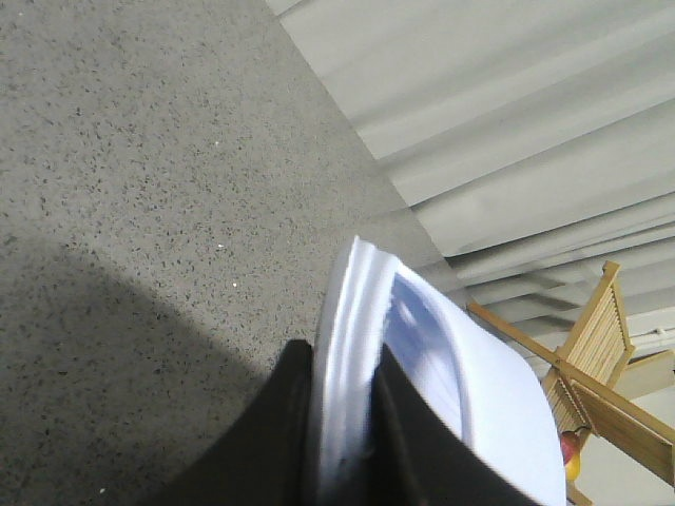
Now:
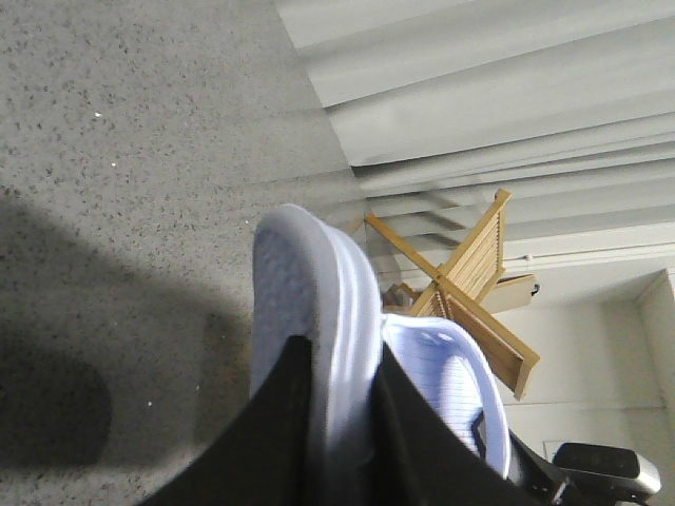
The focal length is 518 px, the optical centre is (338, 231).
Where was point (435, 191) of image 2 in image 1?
[537, 272]
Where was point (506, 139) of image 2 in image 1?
[602, 210]
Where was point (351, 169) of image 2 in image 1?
[445, 260]
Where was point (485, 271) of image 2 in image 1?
[612, 351]
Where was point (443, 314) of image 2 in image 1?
[572, 403]
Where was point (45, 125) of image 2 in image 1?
[183, 260]
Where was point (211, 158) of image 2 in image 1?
[312, 268]
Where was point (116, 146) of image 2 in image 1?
[235, 268]
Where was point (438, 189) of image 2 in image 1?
[539, 269]
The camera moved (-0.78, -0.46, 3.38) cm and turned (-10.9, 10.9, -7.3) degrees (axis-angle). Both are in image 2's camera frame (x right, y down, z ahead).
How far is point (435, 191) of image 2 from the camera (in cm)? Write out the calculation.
Same point in image 1: (537, 272)
Lens distortion: small
Without the rotation = (537, 272) rotated by (10.9, -10.9, 7.3) degrees = (430, 191)
Disparity in x = 430 - 435 = -5 px, too small to triangulate
Depth ≈ 107.8 cm
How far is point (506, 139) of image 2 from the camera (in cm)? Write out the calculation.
Same point in image 1: (602, 210)
Lens distortion: small
Without the rotation = (602, 210) rotated by (10.9, -10.9, 7.3) degrees = (498, 141)
Disparity in x = 498 - 506 = -8 px, too small to triangulate
Depth ≈ 88.3 cm
